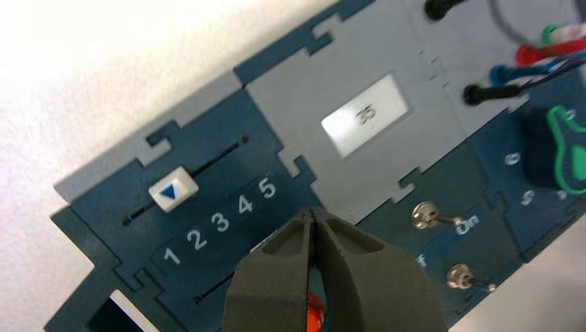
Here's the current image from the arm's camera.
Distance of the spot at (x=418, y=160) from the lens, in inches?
Approximately 7 inches
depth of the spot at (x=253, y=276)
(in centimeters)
Approximately 7 centimeters
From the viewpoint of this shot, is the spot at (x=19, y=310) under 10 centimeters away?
No
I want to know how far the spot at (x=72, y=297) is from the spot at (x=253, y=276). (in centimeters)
Approximately 13 centimeters
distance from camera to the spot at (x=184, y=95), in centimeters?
Approximately 23 centimeters
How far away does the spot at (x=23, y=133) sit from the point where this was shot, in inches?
Approximately 8 inches
